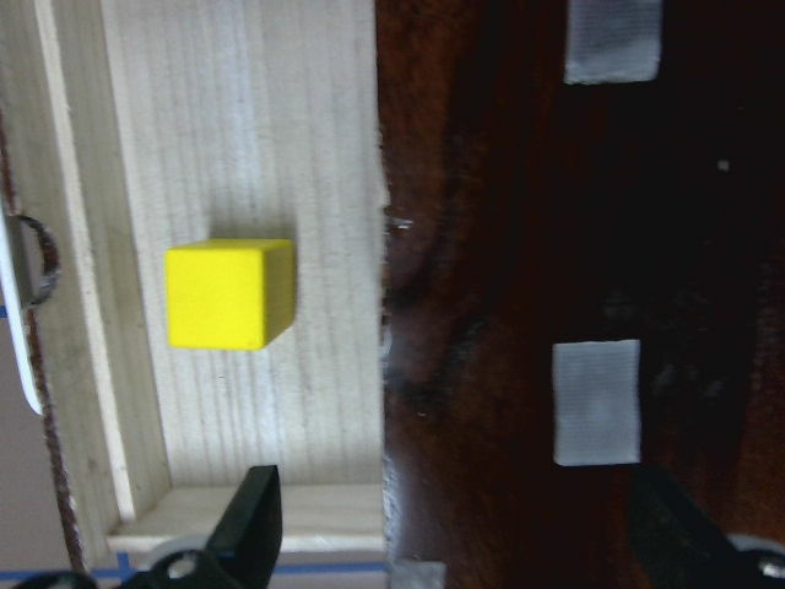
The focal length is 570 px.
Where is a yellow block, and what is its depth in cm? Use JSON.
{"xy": [229, 287], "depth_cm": 25.3}
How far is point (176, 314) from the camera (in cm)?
25.6
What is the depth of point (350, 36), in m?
0.278
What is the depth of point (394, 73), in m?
0.192
